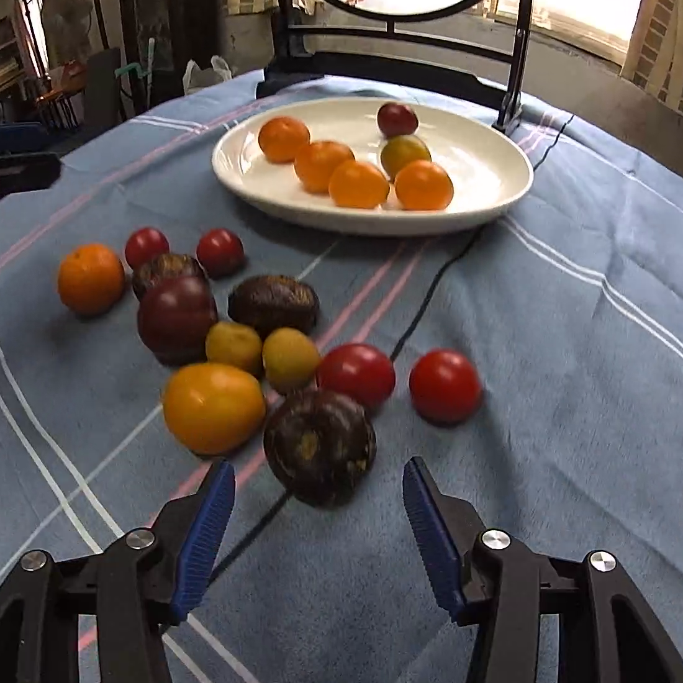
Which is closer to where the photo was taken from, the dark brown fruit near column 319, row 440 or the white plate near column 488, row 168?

dark brown fruit

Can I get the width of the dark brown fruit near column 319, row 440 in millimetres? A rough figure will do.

41

